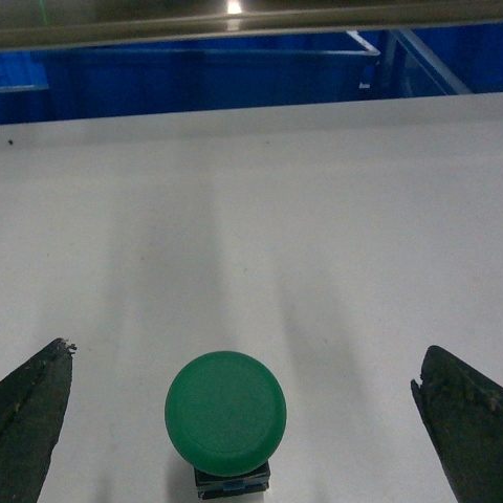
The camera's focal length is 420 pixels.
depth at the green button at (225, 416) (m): 0.128
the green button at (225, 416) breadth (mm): 37
